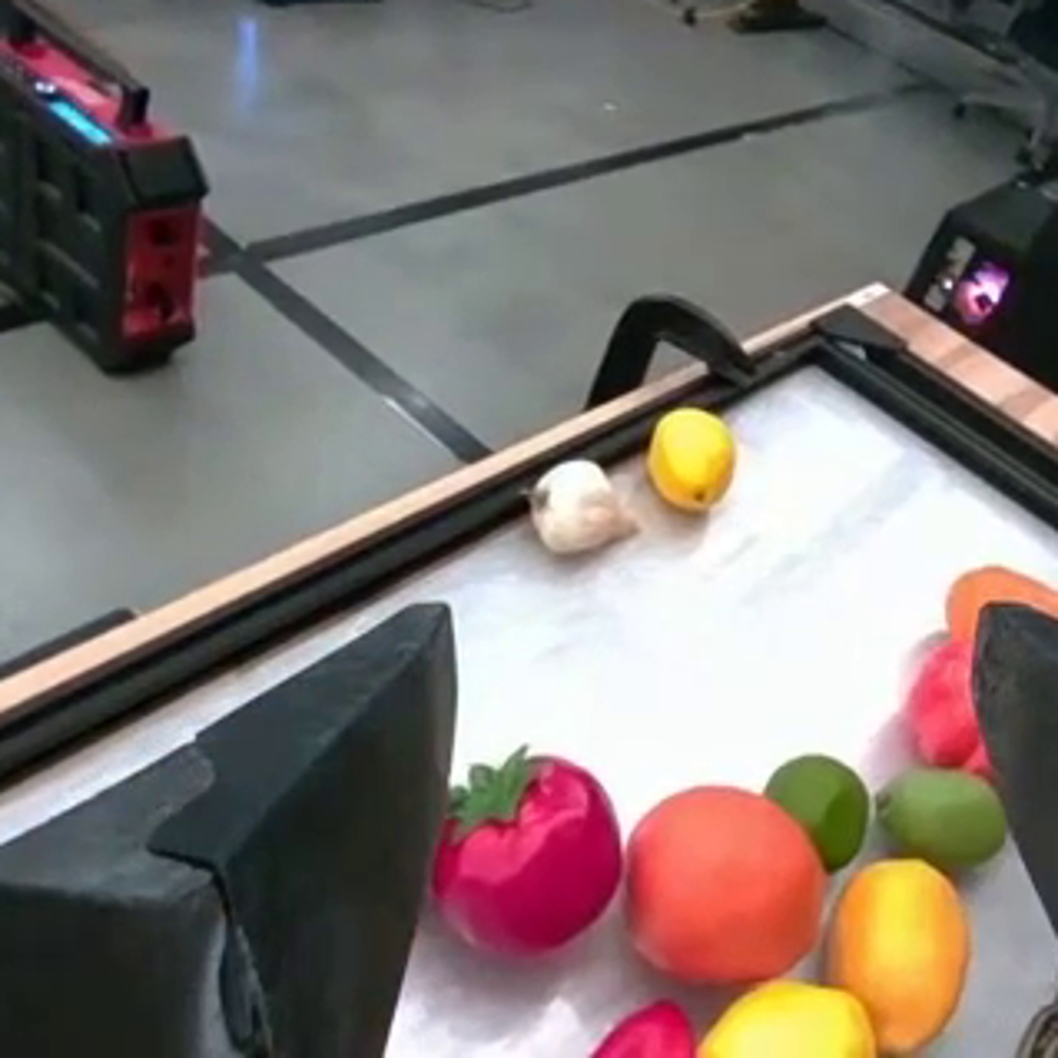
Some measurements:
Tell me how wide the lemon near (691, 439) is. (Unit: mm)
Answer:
51 mm.
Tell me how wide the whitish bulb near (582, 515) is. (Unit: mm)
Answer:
46 mm.
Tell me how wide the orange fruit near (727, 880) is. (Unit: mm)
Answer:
76 mm.
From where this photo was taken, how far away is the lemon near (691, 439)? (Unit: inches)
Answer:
24.8 in.
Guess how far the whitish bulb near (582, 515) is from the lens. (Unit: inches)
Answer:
22.3 in.
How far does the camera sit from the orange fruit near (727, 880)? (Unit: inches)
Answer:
15.4 in.
